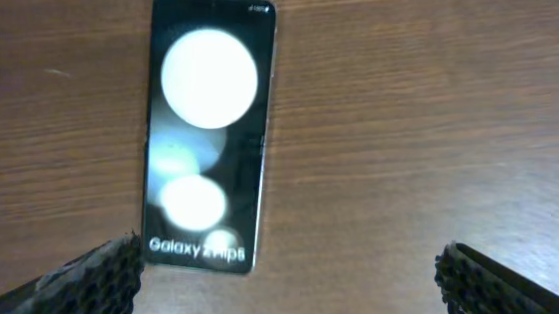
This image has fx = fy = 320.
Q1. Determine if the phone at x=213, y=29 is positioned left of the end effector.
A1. Yes

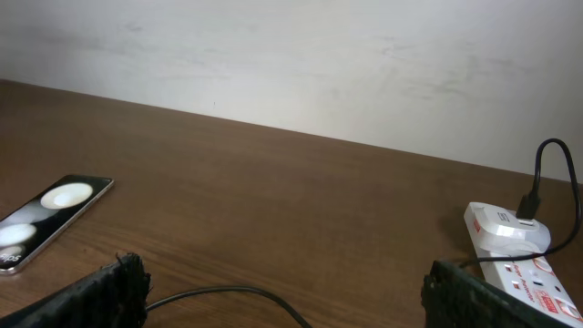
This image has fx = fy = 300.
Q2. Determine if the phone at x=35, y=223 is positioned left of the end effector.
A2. Yes

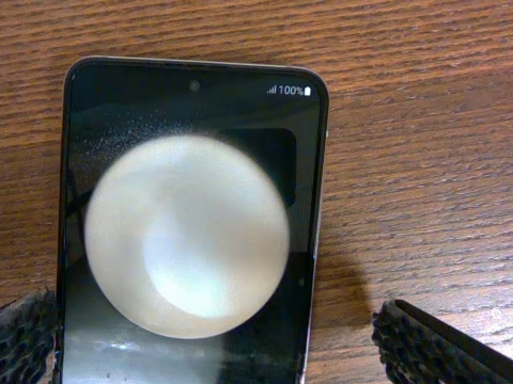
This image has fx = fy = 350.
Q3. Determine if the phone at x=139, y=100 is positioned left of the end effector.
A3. Yes

